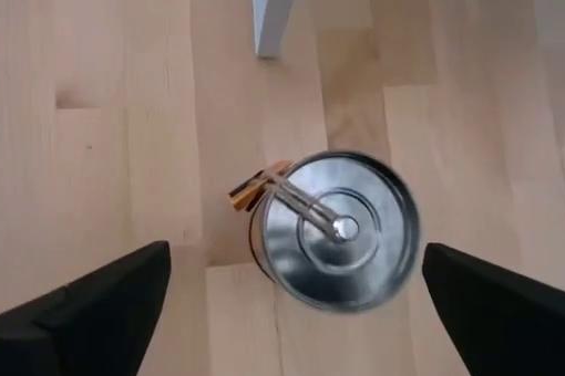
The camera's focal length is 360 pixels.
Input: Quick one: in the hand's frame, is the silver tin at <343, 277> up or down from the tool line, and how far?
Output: down by 32 mm
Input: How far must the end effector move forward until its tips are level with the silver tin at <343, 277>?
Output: 39 mm
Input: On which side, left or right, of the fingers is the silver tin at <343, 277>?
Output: right
